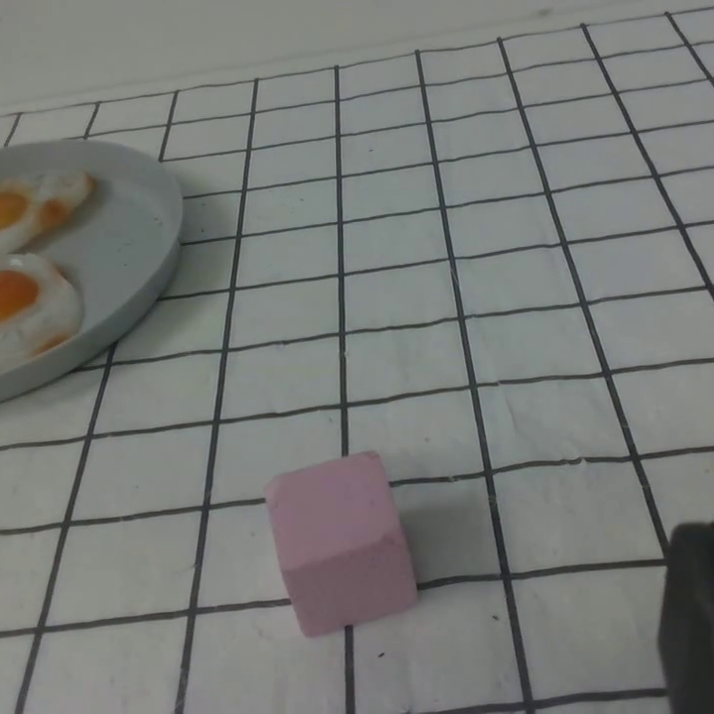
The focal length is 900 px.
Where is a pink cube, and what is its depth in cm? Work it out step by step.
Location: (341, 539)
Endpoints: (317, 464), (362, 623)
Span in the image = sqrt((362 - 317)^2 + (623 - 464)^2) = 165 px
Real span ≈ 4.8 cm
Depth = focal length * real span / span in the image = 900 * 4.8 / 165 = 26.2 cm
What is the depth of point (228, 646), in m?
0.266
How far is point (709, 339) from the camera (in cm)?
32.9
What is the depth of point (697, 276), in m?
0.355
